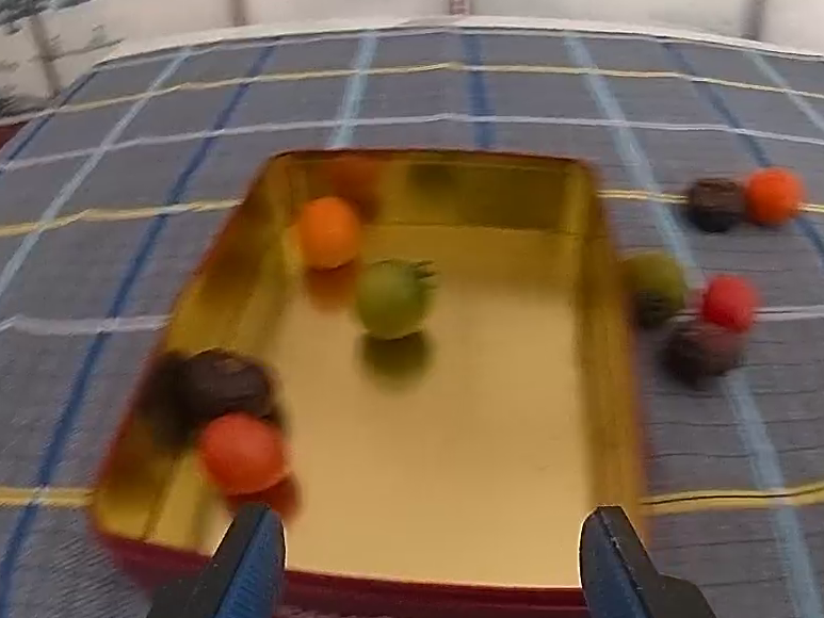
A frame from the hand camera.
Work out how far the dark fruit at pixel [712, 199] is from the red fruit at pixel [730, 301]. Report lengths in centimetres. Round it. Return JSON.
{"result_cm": 10}
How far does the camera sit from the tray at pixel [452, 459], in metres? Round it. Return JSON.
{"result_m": 0.26}
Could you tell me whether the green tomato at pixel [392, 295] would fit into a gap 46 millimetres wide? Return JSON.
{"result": true}
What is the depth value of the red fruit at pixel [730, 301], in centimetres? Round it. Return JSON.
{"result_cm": 28}
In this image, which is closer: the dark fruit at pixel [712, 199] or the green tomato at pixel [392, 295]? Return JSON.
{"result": "green tomato"}
